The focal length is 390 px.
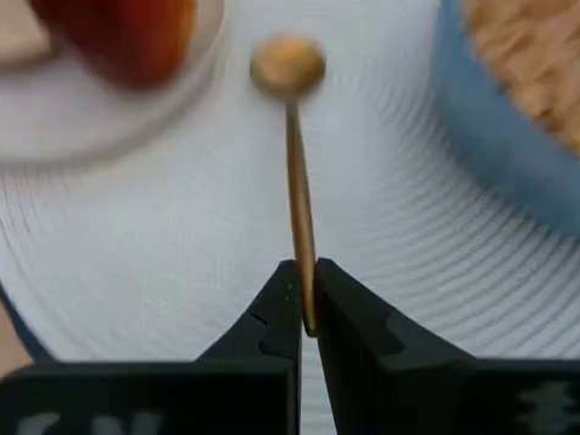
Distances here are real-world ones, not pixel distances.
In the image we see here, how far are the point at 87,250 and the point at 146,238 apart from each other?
28 millimetres

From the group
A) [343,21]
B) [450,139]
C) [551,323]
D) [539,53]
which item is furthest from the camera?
[343,21]

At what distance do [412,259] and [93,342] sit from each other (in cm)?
14.5

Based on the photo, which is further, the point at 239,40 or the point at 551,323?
the point at 239,40

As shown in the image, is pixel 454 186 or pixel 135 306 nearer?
pixel 135 306

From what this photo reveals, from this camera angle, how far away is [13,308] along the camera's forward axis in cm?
16.4

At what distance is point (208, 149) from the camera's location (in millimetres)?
200

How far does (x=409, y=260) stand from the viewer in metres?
0.18

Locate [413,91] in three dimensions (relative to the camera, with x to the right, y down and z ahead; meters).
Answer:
(0.068, -0.070, 0.222)

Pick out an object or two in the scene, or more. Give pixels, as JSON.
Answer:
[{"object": "spoon", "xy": [297, 181]}]

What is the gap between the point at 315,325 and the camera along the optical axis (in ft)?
0.31

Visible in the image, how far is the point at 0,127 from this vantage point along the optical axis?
191mm

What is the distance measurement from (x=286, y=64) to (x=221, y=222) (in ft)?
0.31

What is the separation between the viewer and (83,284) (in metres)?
0.17

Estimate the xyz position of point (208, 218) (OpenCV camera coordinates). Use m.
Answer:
(-0.039, 0.000, 0.186)

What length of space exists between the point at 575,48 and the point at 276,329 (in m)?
0.16

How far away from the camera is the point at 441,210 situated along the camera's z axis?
195mm

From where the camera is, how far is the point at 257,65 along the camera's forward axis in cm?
21.2
